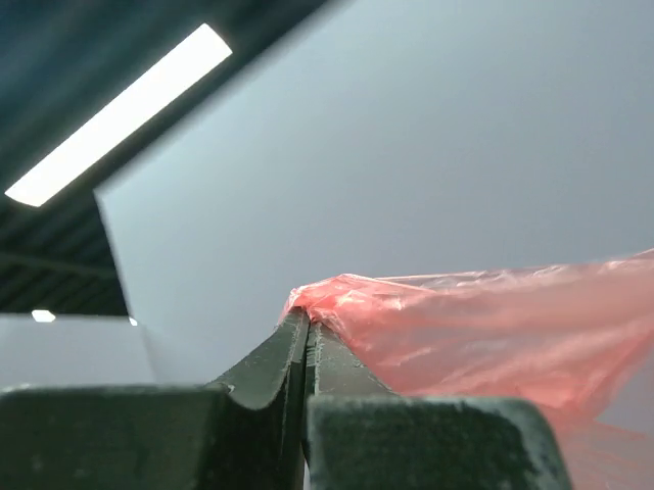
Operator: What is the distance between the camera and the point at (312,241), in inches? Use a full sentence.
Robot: Looking through the camera, the point at (312,241) is about 21.7 in away.
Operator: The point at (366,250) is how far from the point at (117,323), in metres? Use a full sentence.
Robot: The direct distance between the point at (117,323) and the point at (366,250) works out to 0.443 m.
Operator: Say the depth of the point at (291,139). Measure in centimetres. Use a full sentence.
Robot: From where the picture was taken, the point at (291,139) is about 60.1 cm away.
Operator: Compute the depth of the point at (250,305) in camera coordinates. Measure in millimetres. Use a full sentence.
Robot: The distance between the lens and the point at (250,305) is 560 mm.
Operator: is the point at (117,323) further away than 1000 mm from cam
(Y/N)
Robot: N
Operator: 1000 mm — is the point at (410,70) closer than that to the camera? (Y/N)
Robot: Y
